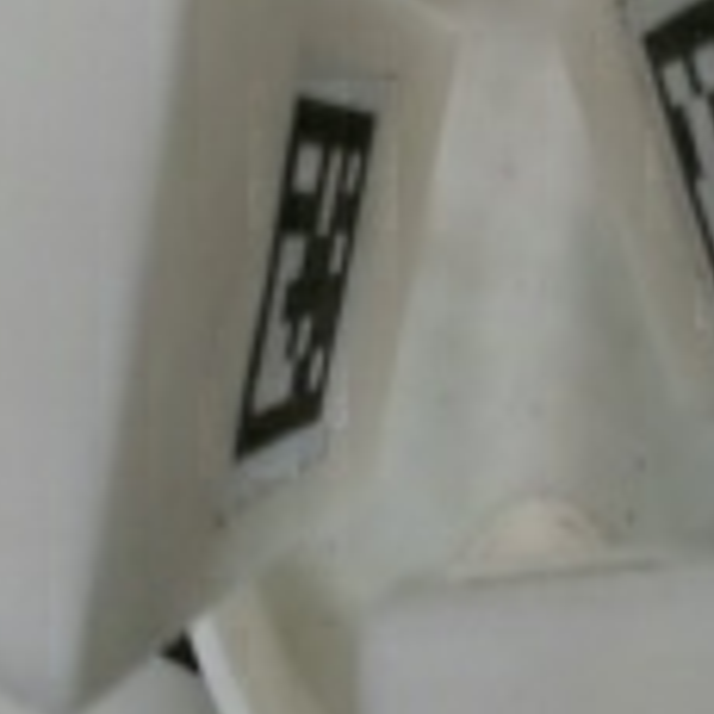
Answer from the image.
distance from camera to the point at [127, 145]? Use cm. ~7.0 cm.
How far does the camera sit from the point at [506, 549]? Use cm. ~14.6 cm.
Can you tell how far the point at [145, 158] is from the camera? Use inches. ~2.8 in.
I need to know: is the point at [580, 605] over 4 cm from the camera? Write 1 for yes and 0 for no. 1
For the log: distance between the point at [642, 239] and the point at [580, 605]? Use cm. ~5.9 cm.
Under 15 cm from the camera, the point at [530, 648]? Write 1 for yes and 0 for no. 1
